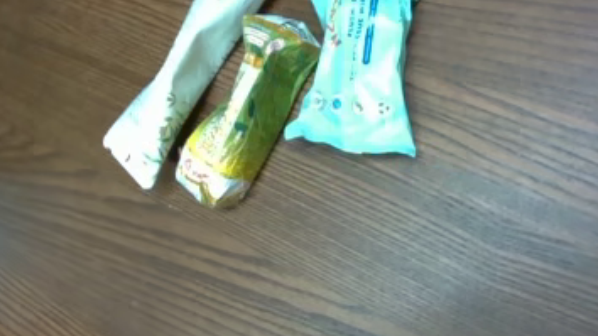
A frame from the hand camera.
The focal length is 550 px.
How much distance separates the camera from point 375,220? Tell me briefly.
Around 38 centimetres.
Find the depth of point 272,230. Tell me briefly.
Maybe 40 centimetres.
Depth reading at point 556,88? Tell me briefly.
About 35 centimetres from the camera.
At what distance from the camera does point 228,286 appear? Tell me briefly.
41 centimetres.
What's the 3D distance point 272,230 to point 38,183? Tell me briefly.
Close to 24 centimetres.
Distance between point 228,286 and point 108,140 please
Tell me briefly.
Approximately 14 centimetres.
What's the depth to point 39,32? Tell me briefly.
I'd estimate 51 centimetres.
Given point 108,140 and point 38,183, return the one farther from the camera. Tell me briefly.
point 38,183
